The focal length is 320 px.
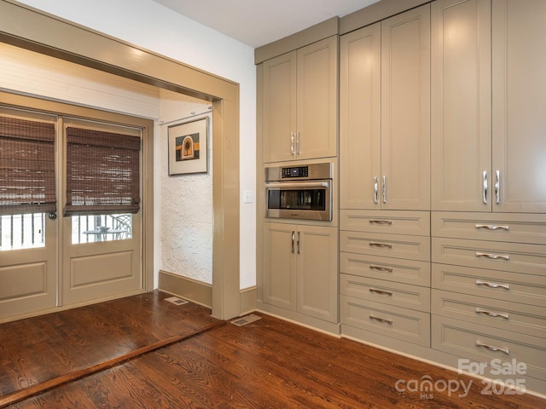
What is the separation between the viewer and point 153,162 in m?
4.14

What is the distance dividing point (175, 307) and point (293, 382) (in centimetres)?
184

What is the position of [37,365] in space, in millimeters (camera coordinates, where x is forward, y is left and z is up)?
(2293, 1678, -1144)

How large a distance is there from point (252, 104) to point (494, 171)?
2.24 meters

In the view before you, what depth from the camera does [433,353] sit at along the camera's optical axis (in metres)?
2.33

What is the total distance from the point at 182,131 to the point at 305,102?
5.26 feet

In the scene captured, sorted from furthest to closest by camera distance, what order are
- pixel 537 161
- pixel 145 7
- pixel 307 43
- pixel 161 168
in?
pixel 161 168
pixel 307 43
pixel 145 7
pixel 537 161

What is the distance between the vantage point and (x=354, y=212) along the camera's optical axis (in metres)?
2.72

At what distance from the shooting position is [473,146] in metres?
2.15

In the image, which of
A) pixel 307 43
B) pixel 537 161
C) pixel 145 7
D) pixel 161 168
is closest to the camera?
pixel 537 161

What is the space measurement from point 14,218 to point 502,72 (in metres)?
4.24

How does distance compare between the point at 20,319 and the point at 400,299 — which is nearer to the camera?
the point at 400,299

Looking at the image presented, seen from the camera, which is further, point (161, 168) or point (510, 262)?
point (161, 168)

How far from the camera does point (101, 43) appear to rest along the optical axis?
2.21m

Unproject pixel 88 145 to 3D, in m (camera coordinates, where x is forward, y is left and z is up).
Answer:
(3.57, 2.05, 0.66)

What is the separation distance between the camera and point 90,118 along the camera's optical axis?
3.57 m

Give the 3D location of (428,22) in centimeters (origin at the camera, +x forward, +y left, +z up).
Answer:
(233, -113, 132)

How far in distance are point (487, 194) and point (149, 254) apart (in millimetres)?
3639

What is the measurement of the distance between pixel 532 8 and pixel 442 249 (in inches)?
62.6

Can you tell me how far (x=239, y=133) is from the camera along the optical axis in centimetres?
322

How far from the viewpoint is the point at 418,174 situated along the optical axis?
239cm

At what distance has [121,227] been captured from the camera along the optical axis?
3.93 m

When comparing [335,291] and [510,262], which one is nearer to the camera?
[510,262]
